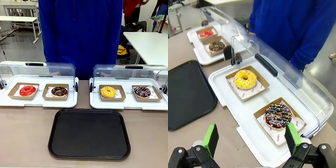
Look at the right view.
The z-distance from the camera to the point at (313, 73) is 183.7 cm.
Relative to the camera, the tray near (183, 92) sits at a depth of 51.4 cm.
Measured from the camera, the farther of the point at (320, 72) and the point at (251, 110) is the point at (320, 72).
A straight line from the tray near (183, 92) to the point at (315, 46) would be 62.6 cm long.
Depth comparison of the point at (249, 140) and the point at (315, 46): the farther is the point at (315, 46).
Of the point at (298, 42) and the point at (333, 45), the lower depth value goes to the point at (298, 42).
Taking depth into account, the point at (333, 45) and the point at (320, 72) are 128.0 cm apart.
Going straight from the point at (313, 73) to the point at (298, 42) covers 147.7 cm.
